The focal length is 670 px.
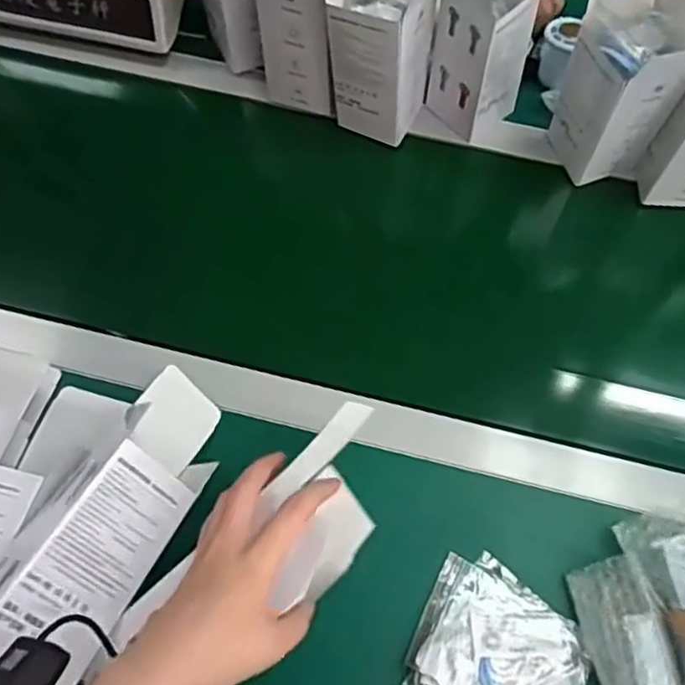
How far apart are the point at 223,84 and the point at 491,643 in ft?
2.073

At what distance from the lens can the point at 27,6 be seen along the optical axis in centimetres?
74.4

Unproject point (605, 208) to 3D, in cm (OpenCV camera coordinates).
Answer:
(29.6, -15.1, 72.7)

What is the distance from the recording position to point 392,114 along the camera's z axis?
66.2cm

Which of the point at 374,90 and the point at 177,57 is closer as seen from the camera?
the point at 374,90

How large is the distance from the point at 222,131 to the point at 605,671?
2.398 ft

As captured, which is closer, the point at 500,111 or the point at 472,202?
the point at 500,111

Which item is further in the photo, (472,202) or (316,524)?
(472,202)

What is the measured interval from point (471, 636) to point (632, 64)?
0.480 meters

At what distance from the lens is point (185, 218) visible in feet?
3.225

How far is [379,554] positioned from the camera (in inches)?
22.41

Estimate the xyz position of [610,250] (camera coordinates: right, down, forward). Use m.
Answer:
(0.318, -0.109, 0.772)

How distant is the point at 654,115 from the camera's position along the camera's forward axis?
0.592 m

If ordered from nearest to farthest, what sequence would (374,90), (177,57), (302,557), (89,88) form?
(302,557) < (374,90) < (177,57) < (89,88)

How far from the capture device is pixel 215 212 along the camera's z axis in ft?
3.169

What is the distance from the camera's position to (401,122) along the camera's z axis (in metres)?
0.686

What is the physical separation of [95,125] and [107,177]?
0.256ft

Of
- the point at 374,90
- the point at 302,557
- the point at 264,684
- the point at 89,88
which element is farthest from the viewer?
the point at 89,88

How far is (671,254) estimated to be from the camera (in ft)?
2.401

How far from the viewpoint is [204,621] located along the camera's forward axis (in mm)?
372

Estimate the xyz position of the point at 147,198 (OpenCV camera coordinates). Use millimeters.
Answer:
(-279, -208, 980)

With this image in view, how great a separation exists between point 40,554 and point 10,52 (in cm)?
69.9

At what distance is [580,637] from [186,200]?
2.453ft
